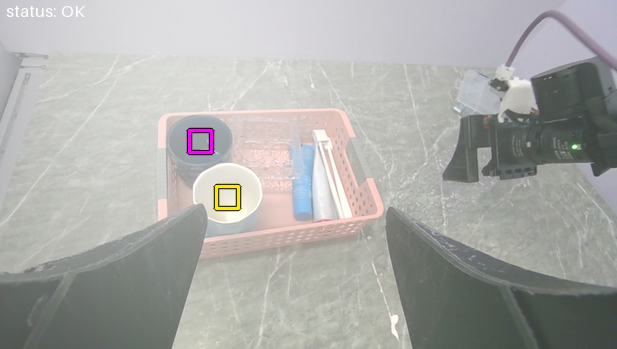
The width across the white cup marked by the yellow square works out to 8.0cm.
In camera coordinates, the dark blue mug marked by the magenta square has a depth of 48.3cm.
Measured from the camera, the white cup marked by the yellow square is 40.3cm away.
